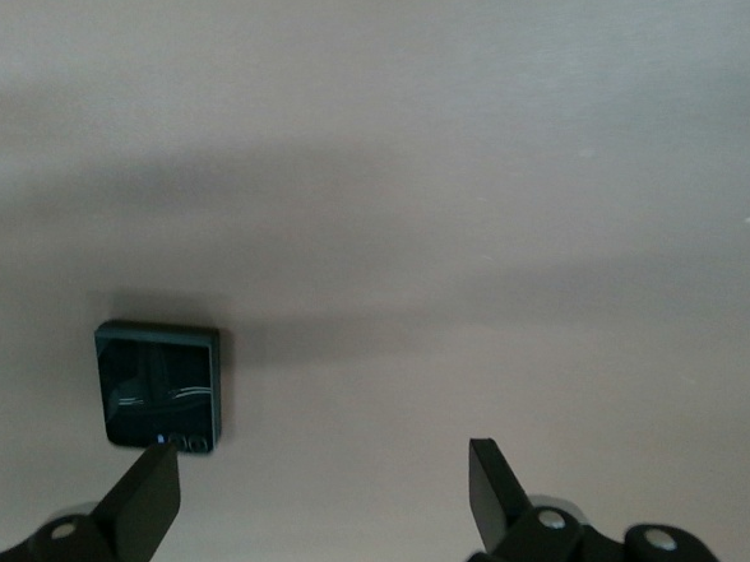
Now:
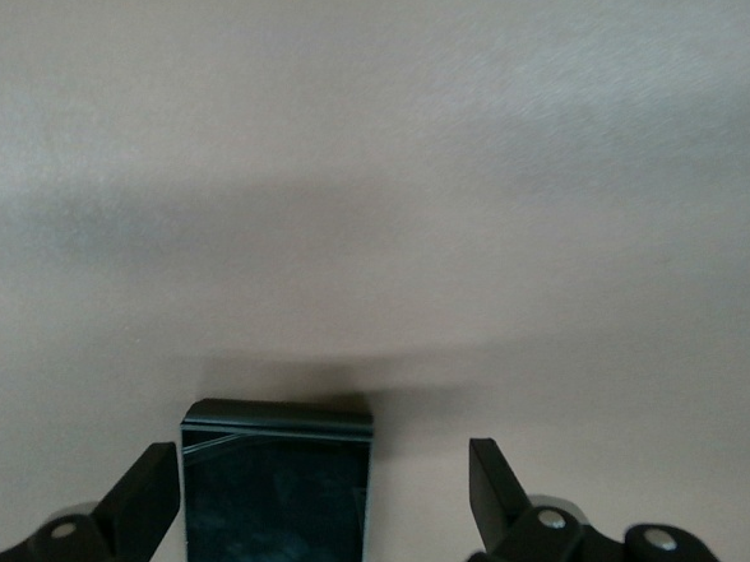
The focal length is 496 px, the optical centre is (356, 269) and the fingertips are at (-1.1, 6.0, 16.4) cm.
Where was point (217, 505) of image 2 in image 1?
[119, 384]
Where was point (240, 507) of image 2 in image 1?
[134, 385]
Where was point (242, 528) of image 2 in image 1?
[138, 400]
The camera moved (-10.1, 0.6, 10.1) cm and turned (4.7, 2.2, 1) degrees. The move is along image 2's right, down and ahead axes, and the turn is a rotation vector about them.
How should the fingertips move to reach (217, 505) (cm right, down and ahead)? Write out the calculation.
Same point in image 1: (119, 384)
Lens distortion: small
Without the rotation = (119, 384) rotated by (-4.7, -2.2, -1) degrees = (92, 435)
Parallax in x = 92 - 217 = -125 px
Pixels from centre = 92 - 356 = -264 px
Depth = (focal length · move right - pixels from centre · move ahead) / parallax = (496 · (-10.1) - (-264) · 10.1) / (-125) = (-5009.6 - (-2666.4)) / (-125) = -2343.2 / (-125) = 18.7 cm
Right of the camera = (x - centre x) · depth / focal length = (217 - 356) · 18.7 / 496 = -5.2 cm
Down from the camera = (y - centre y) · depth / focal length = (505 - 269) · 18.7 / 496 = 8.9 cm
Offset = (right, down, depth) - fingertips = (-5.2, 8.9, 18.7) - (-1.1, 6.0, 16.4) = (-4.1, 2.9, 2.3) cm
Between the fingers? no
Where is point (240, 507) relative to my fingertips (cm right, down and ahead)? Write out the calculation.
Same point in image 1: (134, 385)
Lens distortion: small
Without the rotation = (134, 385) rotated by (-4.7, -2.2, -1) degrees = (108, 436)
Parallax in x = 108 - 240 = -132 px
Pixels from centre = 108 - 356 = -248 px
Depth = (focal length · move right - pixels from centre · move ahead) / parallax = (496 · (-10.1) - (-248) · 10.1) / (-132) = (-5009.6 - (-2504.8)) / (-132) = -2504.8 / (-132) = 19.0 cm
Right of the camera = (x - centre x) · depth / focal length = (240 - 356) · 19.0 / 496 = -4.4 cm
Down from the camera = (y - centre y) · depth / focal length = (507 - 269) · 19.0 / 496 = 9.1 cm
Offset = (right, down, depth) - fingertips = (-4.4, 9.1, 19.0) - (-1.1, 6.0, 16.4) = (-3.3, 3.1, 2.6) cm
Between the fingers? no
